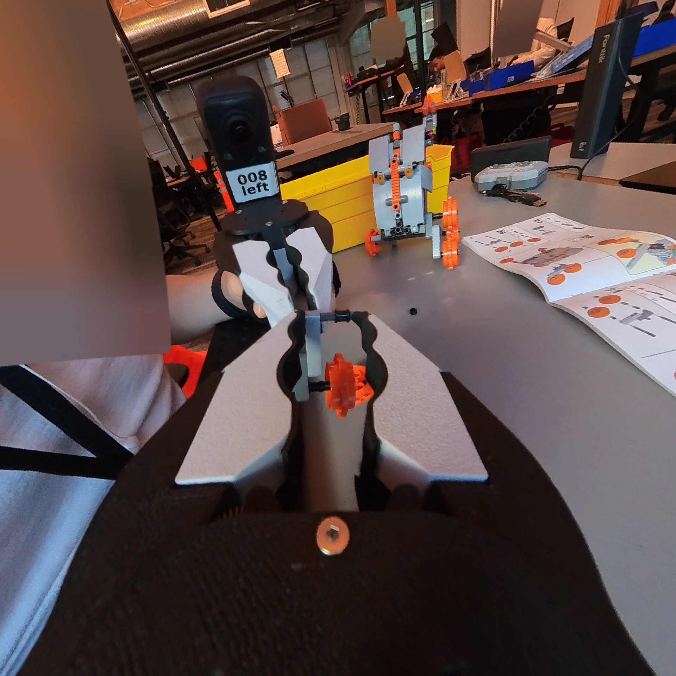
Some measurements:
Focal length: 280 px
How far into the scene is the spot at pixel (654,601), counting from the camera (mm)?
Around 115 mm
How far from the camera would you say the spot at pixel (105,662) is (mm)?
Around 38 mm
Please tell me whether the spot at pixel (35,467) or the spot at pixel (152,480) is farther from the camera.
The spot at pixel (35,467)
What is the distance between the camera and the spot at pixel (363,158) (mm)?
Around 591 mm
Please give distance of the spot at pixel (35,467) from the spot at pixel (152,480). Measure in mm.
Around 171 mm
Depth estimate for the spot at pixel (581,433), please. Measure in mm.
Around 171 mm
